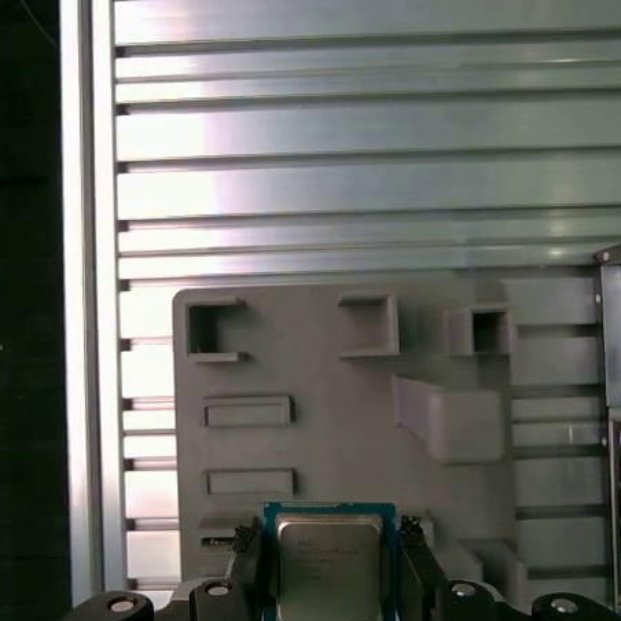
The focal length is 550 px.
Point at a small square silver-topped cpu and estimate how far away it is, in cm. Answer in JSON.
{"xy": [330, 590], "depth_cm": 14.9}
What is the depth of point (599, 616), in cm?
10.3
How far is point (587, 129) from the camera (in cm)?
36.1
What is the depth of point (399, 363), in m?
0.35
